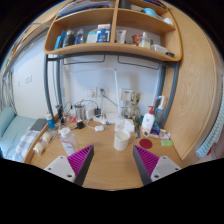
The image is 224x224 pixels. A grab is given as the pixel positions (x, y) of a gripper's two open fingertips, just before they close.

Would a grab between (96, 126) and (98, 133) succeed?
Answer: Yes

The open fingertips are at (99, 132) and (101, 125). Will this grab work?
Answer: Yes

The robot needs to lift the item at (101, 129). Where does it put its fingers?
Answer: [[93, 130], [105, 128]]

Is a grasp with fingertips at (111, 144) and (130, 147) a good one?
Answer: No

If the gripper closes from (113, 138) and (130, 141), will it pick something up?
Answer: Yes

